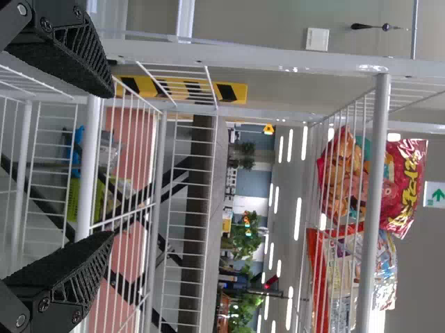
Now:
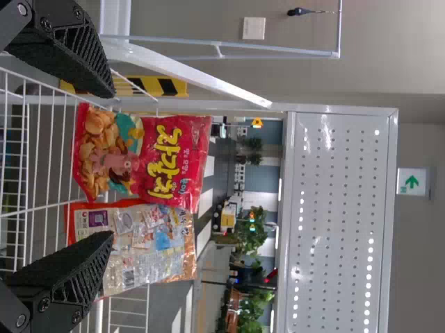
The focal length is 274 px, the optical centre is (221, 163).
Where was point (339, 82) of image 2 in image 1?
[334, 91]
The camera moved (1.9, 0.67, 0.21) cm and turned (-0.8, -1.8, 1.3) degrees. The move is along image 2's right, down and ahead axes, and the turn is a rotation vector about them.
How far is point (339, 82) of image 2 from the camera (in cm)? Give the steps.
Same point in image 1: (334, 91)
Lens distortion: small
Corrected for the turn = (334, 91) rotated by (0.8, 1.8, -1.3) degrees = (343, 83)
Disparity in x = 343 - 339 = 4 px, too small to triangulate
Depth ≈ 144.2 cm
